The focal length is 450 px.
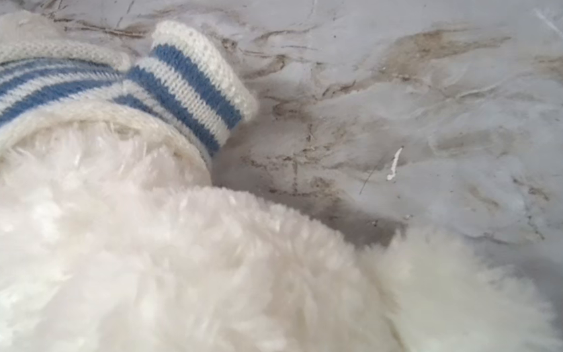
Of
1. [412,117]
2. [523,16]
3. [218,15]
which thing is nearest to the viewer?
[412,117]

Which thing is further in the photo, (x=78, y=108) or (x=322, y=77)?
(x=322, y=77)

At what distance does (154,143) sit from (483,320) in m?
0.105

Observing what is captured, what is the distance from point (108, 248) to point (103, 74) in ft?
0.300

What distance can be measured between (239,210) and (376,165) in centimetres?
13.3

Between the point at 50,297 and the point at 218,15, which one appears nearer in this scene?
the point at 50,297

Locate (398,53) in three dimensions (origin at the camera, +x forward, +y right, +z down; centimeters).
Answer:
(27.1, 6.1, -6.1)

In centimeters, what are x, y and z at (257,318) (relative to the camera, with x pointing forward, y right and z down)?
(9.2, -0.5, 2.8)

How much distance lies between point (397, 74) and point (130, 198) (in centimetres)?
18.3

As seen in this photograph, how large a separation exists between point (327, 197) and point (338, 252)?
11.0 cm

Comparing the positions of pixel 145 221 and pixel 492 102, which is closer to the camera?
pixel 145 221

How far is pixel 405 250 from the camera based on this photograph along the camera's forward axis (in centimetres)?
12.7

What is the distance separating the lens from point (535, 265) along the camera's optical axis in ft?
0.675

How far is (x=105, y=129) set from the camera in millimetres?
143

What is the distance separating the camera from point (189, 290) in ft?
0.309

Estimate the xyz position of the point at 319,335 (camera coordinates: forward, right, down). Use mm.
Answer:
(100, 8, 33)

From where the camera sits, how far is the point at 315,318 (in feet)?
0.332

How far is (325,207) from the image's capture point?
0.226m

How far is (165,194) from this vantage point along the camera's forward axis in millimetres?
124

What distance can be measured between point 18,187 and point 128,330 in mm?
65

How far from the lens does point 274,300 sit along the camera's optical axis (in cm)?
9.8

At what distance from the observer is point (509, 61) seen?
0.860 ft

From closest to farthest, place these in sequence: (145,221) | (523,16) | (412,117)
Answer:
(145,221), (412,117), (523,16)
